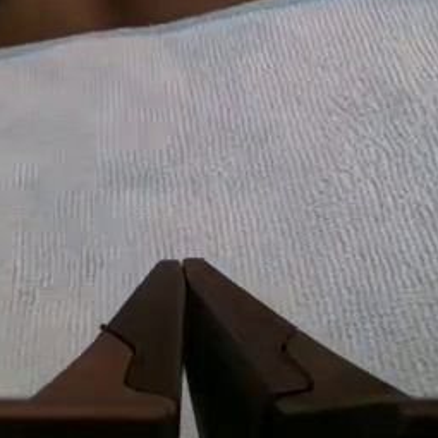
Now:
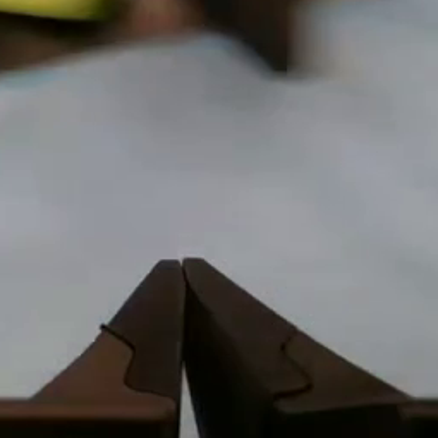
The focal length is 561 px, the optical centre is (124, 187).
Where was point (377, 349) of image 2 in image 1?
hidden
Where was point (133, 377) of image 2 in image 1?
on the gripper
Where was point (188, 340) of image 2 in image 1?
on the gripper
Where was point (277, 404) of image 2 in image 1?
on the gripper
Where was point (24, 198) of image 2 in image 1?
out of view
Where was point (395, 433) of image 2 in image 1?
on the gripper
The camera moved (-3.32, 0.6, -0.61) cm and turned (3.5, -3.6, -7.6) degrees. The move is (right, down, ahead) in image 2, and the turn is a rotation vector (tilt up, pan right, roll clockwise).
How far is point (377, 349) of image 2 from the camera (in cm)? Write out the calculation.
Same point in image 1: hidden, so can't triangulate
Depth by eye ≈ 14.2 cm
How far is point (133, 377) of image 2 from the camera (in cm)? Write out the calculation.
Same point in image 1: it moves with the camera, so can't triangulate
Depth by eye ≈ 6.2 cm
